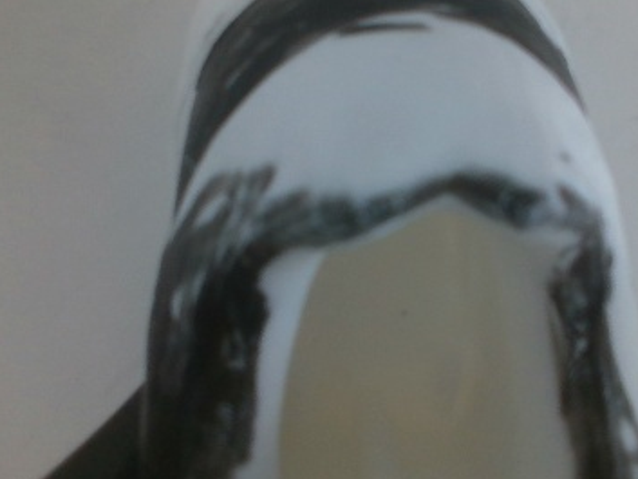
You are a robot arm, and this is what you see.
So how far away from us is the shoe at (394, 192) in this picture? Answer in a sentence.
The camera's distance to the shoe at (394, 192) comes out to 8.4 centimeters.
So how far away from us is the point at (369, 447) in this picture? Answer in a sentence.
The camera's distance to the point at (369, 447) comes out to 9.7 centimeters.
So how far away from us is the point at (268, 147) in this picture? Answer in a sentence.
The camera's distance to the point at (268, 147) comes out to 8.5 centimeters.
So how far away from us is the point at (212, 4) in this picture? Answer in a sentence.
The camera's distance to the point at (212, 4) comes out to 12.7 centimeters.
